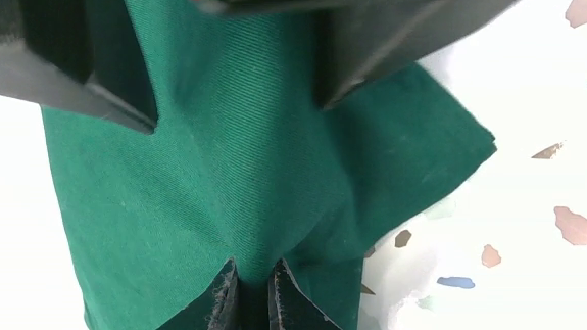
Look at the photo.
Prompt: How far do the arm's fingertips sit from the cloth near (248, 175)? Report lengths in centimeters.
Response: Around 4.6 cm, I'd say.

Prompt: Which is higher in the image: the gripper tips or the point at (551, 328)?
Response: The gripper tips are higher in the image.

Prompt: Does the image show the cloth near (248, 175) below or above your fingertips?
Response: The cloth near (248, 175) appears above the fingertips in the image.

